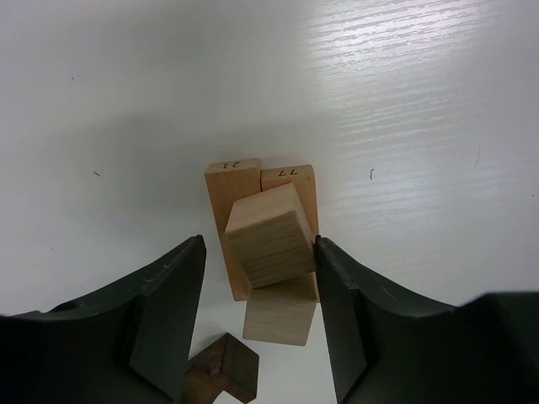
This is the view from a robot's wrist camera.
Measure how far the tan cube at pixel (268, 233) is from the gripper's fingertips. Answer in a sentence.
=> Right now, the tan cube at pixel (268, 233) is 2.3 cm from the gripper tips.
